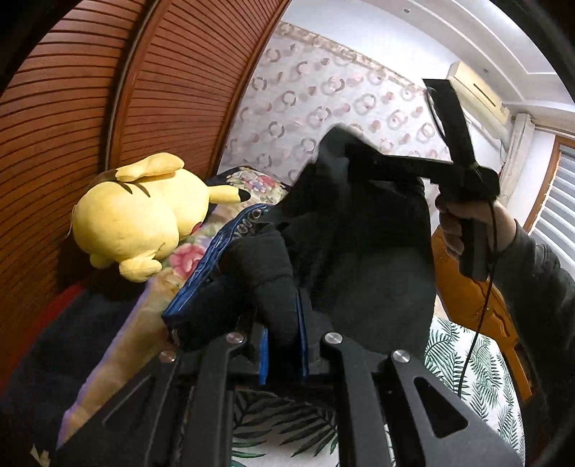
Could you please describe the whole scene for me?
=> A dark piece of fabric is being lifted by a black hand-held device, gripped by a person in a dark sleeve on the right. A yellow plush toy lies on the left beside a floral-patterned cloth, near a curved, slatted brown wooden surface. Behind them are a patterned pale wall and what looks like an air conditioner, and a leaf-print fabric is visible below.
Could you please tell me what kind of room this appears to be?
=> It looks like a bedroom.
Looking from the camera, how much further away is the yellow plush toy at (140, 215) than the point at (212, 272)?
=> roughly 17.1 cm
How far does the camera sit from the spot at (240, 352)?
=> roughly 7.3 cm
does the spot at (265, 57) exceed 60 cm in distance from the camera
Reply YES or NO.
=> YES
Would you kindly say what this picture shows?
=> The picture shows a hand-held gripper device holding up dark fabric in a room, with a yellow plush toy lying nearby.
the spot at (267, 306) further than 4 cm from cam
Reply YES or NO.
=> YES
